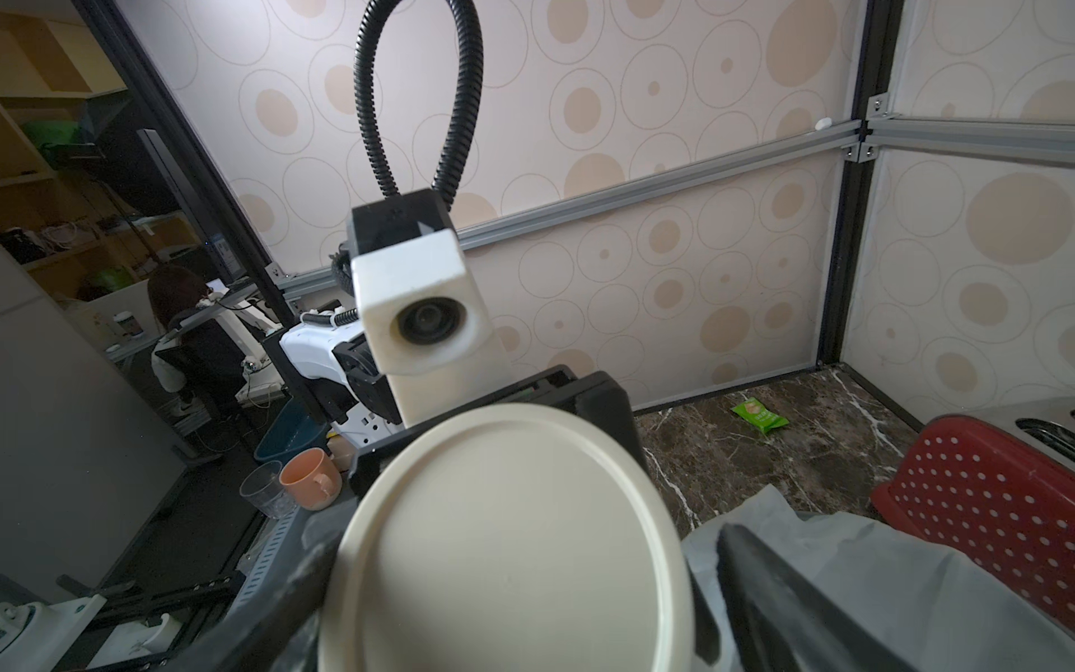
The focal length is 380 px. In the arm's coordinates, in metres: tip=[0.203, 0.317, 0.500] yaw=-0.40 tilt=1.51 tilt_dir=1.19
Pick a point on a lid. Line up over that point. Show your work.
Lid: at (509, 558)
Spot straight below the gripper: (538, 548)
Error right in the image ≈ -0.006 m
Error up in the image ≈ -0.003 m
Image right, in the arm's axes = (cos(yaw), sin(yaw)) = (cos(-0.40), sin(-0.40)) = (0.921, -0.389)
Image up, in the arm's axes = (-sin(yaw), cos(yaw)) = (0.389, 0.921)
Move = error right × image right + error up × image up = -0.006 × (0.921, -0.389) + (-0.003) × (0.389, 0.921) = (-0.007, 0.000) m
New position = tip + move = (0.203, 0.317) + (-0.007, 0.000) = (0.196, 0.317) m
Distance to move = √((-0.007)² + 0.000²) = 0.007 m
Lined up before the move (within 0.02 m)? 0.007 < 0.02, so yes
